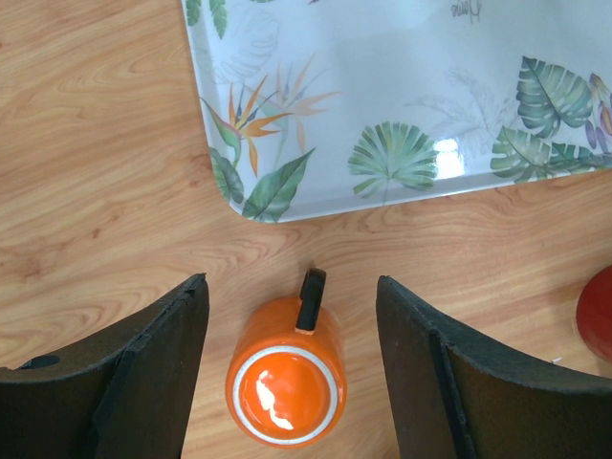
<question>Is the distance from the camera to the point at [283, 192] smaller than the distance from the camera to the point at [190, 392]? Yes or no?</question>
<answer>No.</answer>
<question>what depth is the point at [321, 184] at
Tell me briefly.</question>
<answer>It's roughly 339 millimetres from the lens.</answer>
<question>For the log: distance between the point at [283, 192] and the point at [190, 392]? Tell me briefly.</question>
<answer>That's roughly 236 millimetres.</answer>
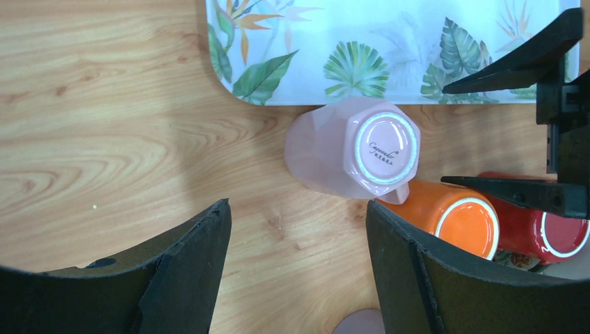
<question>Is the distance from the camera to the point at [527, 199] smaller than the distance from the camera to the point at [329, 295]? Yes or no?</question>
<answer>Yes.</answer>
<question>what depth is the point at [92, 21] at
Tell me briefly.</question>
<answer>It's roughly 239 millimetres from the lens.</answer>
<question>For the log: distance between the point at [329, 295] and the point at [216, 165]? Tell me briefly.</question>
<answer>That's roughly 177 millimetres.</answer>
